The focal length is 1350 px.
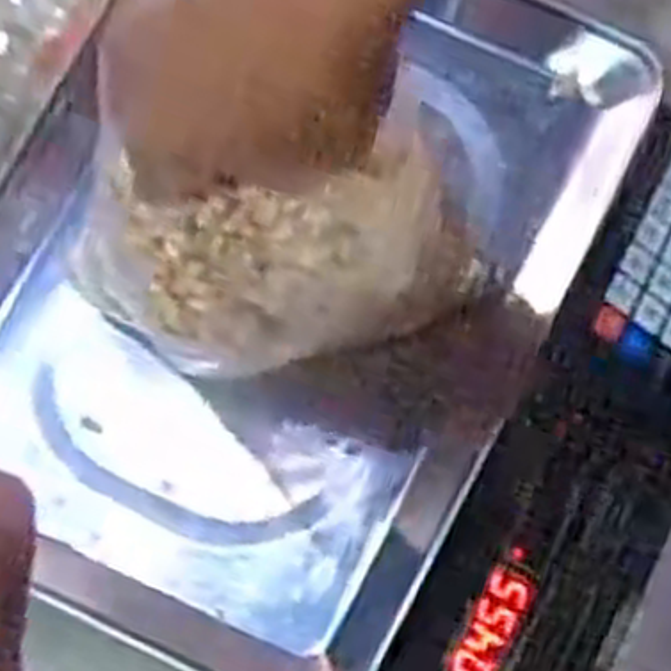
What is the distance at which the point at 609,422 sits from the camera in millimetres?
623

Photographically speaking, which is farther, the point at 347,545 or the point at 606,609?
the point at 606,609

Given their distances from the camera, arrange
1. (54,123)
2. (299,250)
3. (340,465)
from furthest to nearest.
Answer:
(54,123), (340,465), (299,250)

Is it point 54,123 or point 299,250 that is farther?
point 54,123

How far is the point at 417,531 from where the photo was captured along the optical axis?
1.926 ft

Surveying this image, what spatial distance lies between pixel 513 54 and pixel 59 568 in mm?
299

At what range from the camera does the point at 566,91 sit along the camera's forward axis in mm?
611

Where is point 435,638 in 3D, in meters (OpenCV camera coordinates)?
(0.043, 0.132, 0.579)

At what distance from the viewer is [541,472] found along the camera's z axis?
24.27 inches

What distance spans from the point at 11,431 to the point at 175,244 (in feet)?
0.393

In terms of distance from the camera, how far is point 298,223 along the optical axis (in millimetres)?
527

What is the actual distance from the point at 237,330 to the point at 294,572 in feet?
0.350

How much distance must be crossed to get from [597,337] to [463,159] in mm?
101

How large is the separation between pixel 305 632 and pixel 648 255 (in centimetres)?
24.0

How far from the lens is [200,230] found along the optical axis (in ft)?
1.741

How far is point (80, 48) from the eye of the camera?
680 millimetres

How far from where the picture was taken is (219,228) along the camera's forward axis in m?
0.532

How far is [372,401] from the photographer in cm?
58.8

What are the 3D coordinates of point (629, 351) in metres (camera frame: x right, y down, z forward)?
(0.137, 0.007, 0.624)

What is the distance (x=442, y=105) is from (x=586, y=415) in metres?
0.156

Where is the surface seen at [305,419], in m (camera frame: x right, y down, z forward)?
(-0.013, 0.036, 0.582)

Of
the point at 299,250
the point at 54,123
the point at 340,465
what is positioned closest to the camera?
the point at 299,250
